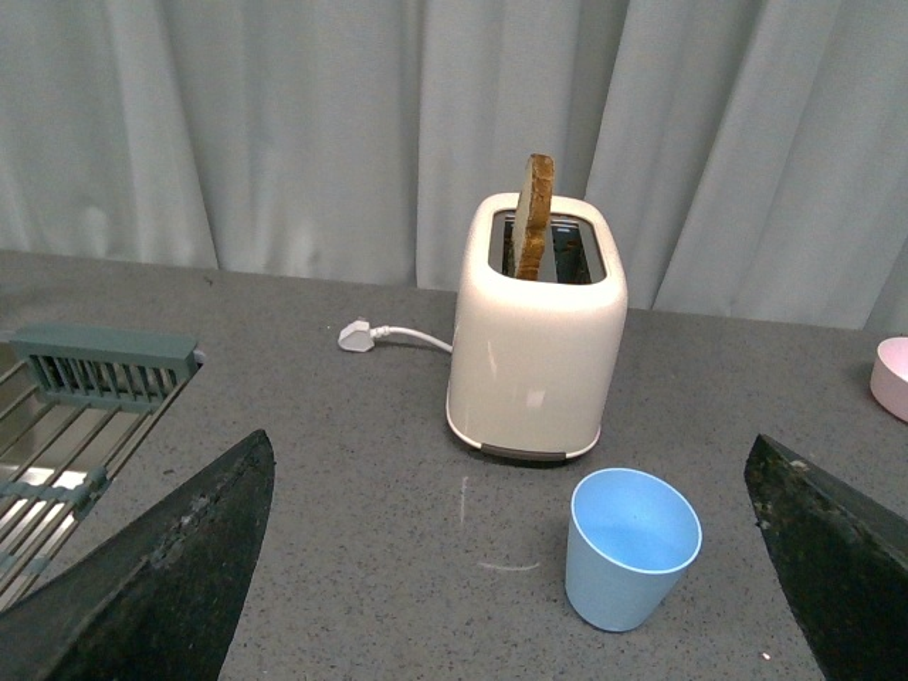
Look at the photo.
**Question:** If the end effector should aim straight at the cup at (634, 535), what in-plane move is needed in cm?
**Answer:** Right 11.7 centimetres; down 23.8 centimetres.

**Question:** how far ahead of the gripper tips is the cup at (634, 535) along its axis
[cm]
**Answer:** 19.7 centimetres.

